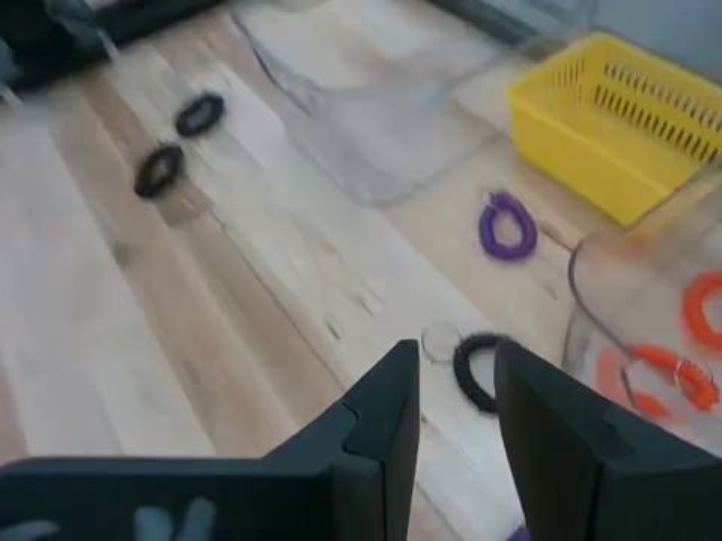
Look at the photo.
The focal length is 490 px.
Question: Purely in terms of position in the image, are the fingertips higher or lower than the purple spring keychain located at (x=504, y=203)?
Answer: Lower

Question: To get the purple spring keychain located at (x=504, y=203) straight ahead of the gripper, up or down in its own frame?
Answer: Down

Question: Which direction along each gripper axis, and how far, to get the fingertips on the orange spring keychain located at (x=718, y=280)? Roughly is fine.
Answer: Right 183mm; down 56mm; forward 191mm

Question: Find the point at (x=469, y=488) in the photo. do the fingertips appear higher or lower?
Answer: Higher

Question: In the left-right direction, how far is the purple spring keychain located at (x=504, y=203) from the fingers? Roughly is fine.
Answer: Right 57mm

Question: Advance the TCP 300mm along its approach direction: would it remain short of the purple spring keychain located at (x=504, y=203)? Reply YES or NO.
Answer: NO

